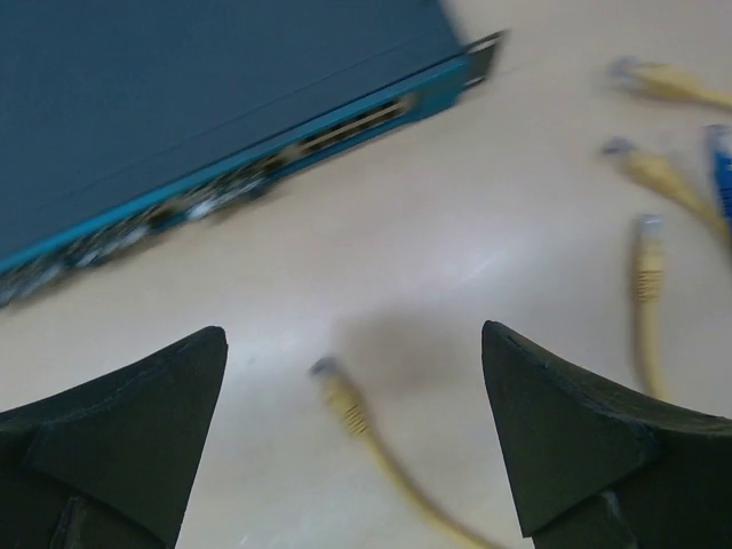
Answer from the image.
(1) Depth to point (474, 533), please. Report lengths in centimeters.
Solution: 22.8 cm.
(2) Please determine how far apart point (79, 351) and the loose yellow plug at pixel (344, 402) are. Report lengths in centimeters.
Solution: 15.9 cm.
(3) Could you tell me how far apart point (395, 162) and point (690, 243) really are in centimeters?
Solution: 16.1 cm.
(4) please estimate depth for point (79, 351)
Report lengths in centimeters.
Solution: 26.1 cm.
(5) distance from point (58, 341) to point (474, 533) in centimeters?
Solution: 25.5 cm.
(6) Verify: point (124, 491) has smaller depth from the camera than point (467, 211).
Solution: Yes.
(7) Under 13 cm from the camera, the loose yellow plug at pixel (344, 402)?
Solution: No.
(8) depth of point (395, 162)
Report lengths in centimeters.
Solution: 25.4 cm.
